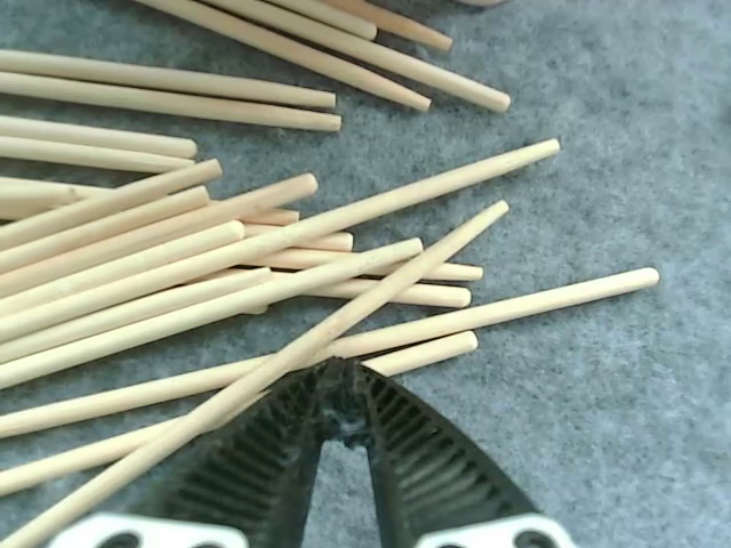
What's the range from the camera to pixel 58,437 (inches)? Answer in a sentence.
Relative to the camera, pixel 58,437 sits at a depth of 5.1 in.
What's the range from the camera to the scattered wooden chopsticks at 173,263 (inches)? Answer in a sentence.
Relative to the camera, the scattered wooden chopsticks at 173,263 sits at a depth of 5.2 in.
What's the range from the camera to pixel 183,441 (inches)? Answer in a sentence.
Relative to the camera, pixel 183,441 sits at a depth of 4.9 in.
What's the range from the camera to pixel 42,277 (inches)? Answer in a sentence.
Relative to the camera, pixel 42,277 sits at a depth of 5.1 in.
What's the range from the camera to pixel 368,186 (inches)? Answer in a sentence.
Relative to the camera, pixel 368,186 sits at a depth of 5.9 in.
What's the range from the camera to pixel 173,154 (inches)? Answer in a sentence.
Relative to the camera, pixel 173,154 sits at a depth of 5.6 in.
